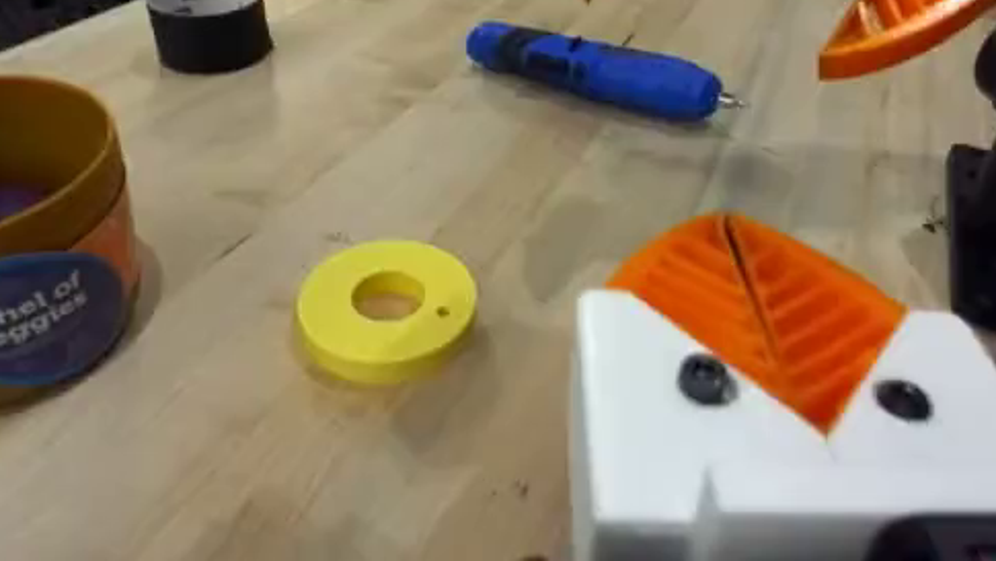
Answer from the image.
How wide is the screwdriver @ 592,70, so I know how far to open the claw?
45 mm
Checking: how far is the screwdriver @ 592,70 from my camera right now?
566 mm
